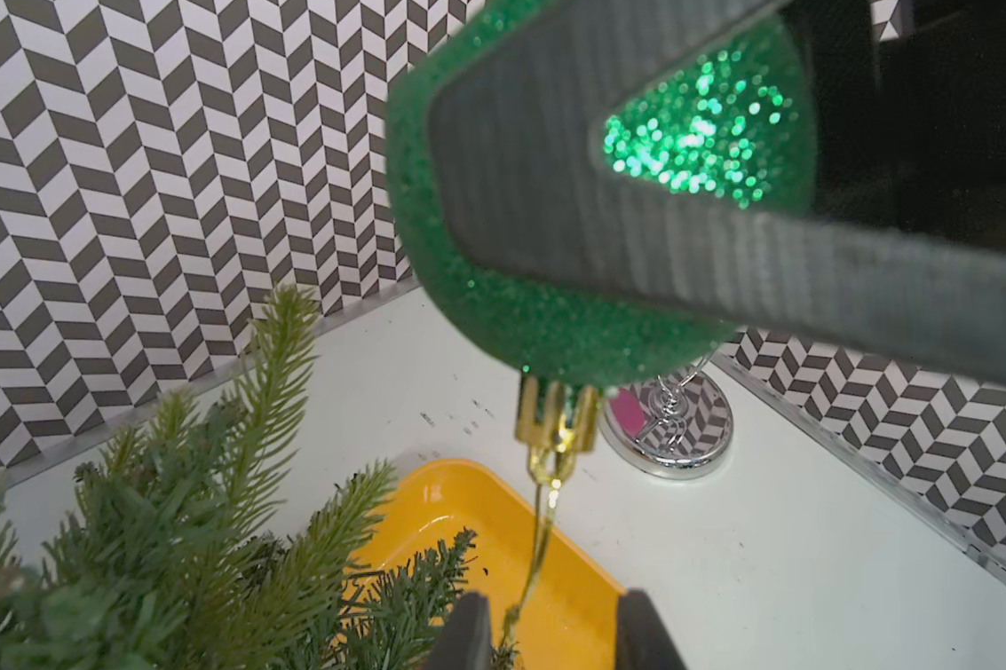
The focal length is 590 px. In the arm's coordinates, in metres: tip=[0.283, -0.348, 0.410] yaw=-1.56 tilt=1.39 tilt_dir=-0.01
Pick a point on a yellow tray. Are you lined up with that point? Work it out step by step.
Yellow tray: at (454, 495)
Spot straight below the gripper: (511, 602)
Offset right in the picture ≈ -0.001 m
Offset up in the picture ≈ 0.252 m
Picture right, in the arm's axes = (cos(yaw), sin(yaw)) = (cos(-1.56), sin(-1.56)) = (0.011, -1.000)
Picture up, in the arm's axes = (-sin(yaw), cos(yaw)) = (1.000, 0.011)
Move = offset right × picture right + offset up × picture up = -0.001 × (0.011, -1.000) + 0.252 × (1.000, 0.011) = (0.252, 0.004) m
New position = tip + move = (0.283, -0.348) + (0.252, 0.004) = (0.535, -0.344) m
Length of the move = √(0.252² + 0.004²) = 0.252 m
Lined up (within 0.02 m)? 0.252 ≥ 0.02, so no
